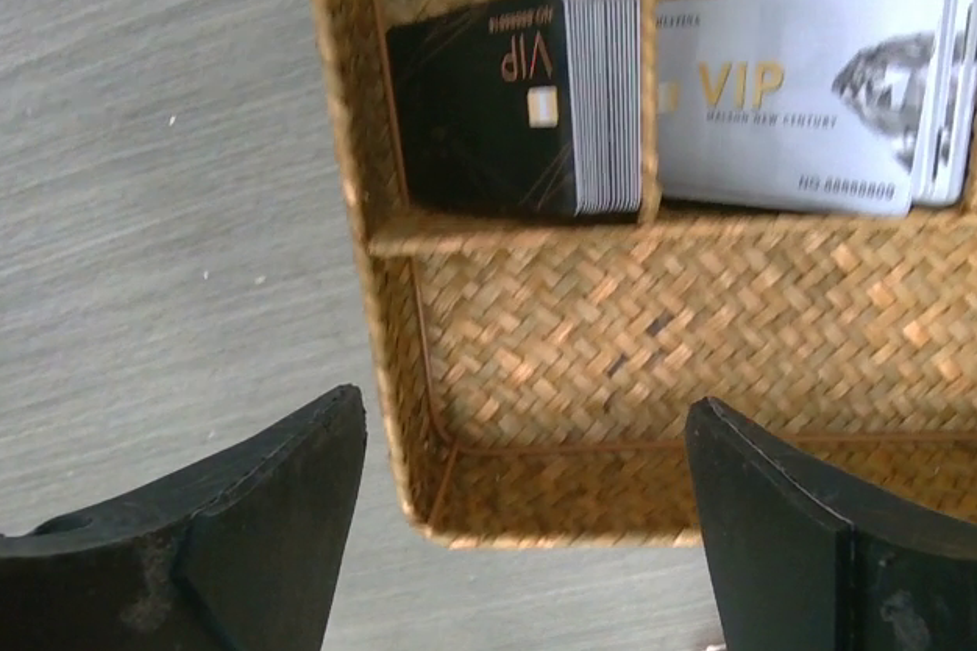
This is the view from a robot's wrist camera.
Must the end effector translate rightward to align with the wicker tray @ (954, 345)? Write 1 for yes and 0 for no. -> 1
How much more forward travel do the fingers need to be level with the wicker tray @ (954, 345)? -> Something like 7.3 cm.
